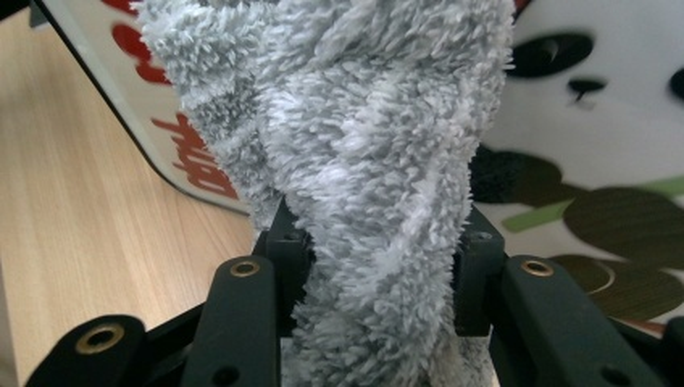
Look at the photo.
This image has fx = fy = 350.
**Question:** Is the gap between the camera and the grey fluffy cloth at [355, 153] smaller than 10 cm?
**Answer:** yep

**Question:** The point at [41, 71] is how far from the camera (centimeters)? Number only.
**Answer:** 29.3

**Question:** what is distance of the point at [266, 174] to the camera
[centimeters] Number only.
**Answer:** 9.6

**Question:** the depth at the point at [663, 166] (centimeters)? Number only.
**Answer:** 9.1

